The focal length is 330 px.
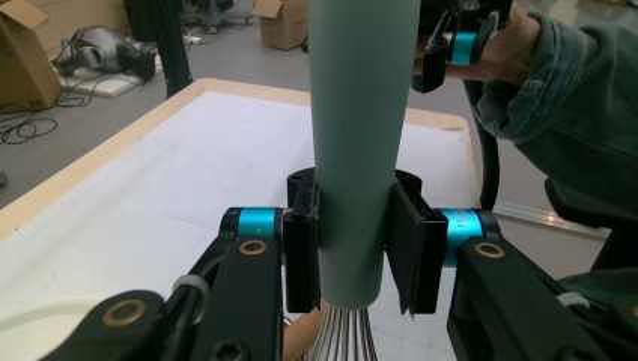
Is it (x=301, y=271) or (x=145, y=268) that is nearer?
(x=301, y=271)

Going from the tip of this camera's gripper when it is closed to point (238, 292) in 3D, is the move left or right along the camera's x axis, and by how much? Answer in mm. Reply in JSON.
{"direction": "left", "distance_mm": 25}

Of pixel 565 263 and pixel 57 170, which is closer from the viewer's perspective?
pixel 565 263

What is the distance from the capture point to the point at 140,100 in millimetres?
1987

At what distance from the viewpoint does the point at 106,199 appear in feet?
1.32

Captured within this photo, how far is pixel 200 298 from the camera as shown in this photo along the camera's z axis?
0.205ft

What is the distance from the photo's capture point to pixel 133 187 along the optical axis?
0.42 metres

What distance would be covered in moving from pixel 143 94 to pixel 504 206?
83.29 inches

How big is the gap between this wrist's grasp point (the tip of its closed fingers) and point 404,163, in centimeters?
39.9

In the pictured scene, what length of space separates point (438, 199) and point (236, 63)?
7.909ft

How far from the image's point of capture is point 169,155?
48.0 centimetres

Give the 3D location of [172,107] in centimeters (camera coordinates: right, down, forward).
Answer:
(-28.2, -13.8, 62.7)

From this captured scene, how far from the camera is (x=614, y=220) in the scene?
16.21 inches

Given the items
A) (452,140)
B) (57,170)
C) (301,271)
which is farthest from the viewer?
(57,170)

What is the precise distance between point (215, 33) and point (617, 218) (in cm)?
333.7

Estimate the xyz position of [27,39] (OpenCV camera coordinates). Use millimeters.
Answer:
(-1550, -743, 1729)

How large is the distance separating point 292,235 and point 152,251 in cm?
32.3

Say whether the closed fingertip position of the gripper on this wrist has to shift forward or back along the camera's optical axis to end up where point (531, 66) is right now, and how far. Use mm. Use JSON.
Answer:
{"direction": "forward", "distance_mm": 179}

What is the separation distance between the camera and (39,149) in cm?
153.9

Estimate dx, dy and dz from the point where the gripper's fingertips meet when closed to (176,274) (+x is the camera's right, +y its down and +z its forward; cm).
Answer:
(-15.1, 8.9, 21.1)

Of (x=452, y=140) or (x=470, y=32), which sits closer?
(x=470, y=32)

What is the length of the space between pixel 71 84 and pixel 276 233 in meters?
2.54

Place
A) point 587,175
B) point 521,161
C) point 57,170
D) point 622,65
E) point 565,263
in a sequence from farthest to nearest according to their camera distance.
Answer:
point 521,161 → point 57,170 → point 565,263 → point 587,175 → point 622,65

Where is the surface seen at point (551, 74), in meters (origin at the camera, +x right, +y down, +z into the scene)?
(0.208, -0.093, 0.288)

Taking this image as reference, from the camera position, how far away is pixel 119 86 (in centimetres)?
203.8

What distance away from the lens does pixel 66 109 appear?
1.86m

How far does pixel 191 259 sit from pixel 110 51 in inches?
91.60
